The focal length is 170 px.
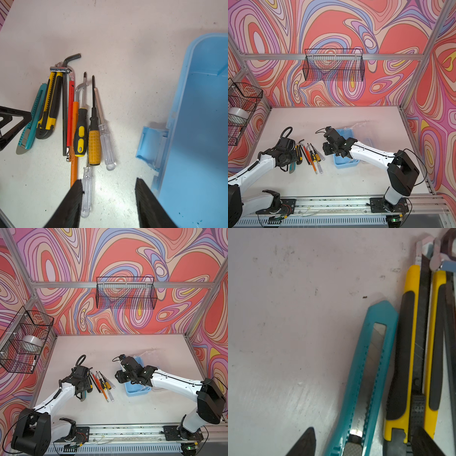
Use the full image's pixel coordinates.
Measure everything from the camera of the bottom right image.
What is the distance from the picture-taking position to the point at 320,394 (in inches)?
5.38

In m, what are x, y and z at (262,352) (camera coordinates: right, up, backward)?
(-0.060, -0.008, -0.137)

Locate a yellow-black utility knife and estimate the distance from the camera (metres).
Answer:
(409, 352), 0.115 metres

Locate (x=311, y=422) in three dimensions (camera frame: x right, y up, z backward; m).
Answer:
(-0.023, -0.061, -0.139)

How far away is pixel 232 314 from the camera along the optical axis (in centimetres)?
13.7

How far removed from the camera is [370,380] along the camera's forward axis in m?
0.123

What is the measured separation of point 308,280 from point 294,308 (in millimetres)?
23

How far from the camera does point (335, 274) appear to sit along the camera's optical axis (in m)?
0.130

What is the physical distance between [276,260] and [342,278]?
0.051 m

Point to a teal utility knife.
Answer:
(362, 378)

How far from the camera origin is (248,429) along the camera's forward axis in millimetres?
141

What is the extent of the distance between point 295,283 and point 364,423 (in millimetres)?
113

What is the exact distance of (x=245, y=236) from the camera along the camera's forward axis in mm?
133

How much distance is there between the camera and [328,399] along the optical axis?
13.7cm

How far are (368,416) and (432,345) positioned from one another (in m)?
0.070

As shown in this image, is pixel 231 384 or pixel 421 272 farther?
pixel 231 384

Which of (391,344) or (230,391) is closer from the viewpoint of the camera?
(391,344)

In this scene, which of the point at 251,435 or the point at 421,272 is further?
the point at 251,435

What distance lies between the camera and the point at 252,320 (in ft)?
0.446
